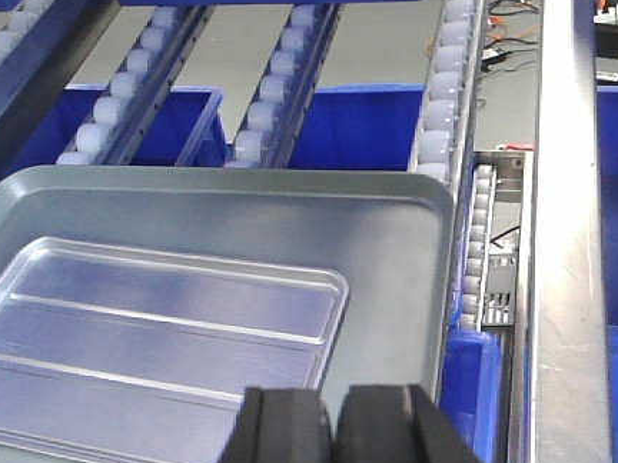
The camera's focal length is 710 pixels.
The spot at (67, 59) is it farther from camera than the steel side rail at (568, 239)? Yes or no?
yes
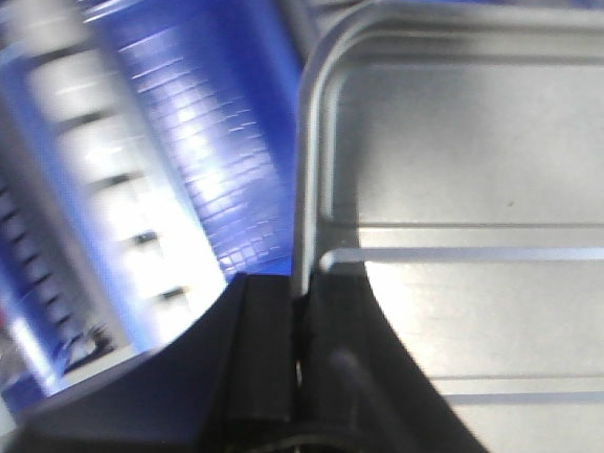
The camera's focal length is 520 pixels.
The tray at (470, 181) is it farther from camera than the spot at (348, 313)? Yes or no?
yes
